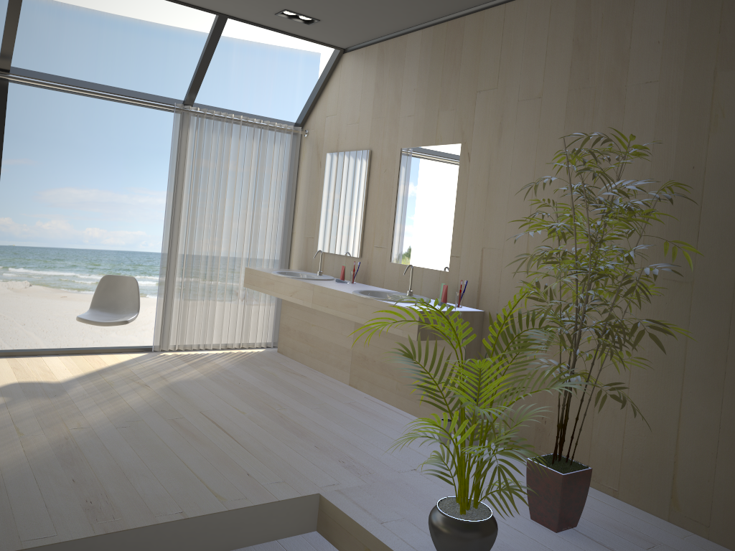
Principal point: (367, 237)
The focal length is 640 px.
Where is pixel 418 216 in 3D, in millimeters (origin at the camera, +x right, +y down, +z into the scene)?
(365, -152, 4577)

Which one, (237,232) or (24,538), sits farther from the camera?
(237,232)

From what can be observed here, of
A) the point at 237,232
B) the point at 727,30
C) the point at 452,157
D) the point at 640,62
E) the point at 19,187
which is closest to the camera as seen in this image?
the point at 727,30

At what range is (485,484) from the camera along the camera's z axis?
10.4 feet

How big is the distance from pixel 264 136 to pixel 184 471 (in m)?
3.43

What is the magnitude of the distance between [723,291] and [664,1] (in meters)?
1.45

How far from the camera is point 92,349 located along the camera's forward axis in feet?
16.8

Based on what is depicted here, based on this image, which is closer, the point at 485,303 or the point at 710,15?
the point at 710,15

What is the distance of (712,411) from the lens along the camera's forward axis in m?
2.82

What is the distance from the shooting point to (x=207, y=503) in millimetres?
2679

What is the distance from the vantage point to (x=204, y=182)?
5.45 meters

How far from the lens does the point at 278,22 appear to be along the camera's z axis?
16.3 ft

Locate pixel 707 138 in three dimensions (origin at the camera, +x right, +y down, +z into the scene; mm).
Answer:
(1562, -453, 2920)

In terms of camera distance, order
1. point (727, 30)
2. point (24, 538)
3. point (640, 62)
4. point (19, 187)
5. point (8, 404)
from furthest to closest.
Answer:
point (19, 187) > point (8, 404) > point (640, 62) > point (727, 30) > point (24, 538)

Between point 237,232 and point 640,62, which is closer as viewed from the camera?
point 640,62

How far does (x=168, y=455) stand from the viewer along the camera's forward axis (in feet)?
10.4

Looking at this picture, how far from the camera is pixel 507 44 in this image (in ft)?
13.1

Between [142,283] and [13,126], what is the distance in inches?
173

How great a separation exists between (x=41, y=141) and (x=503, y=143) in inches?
507

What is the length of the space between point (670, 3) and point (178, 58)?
13716mm

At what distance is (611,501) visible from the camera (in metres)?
3.12

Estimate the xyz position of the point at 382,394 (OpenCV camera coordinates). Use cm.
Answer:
(11, 112, 455)

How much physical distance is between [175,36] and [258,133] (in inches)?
420
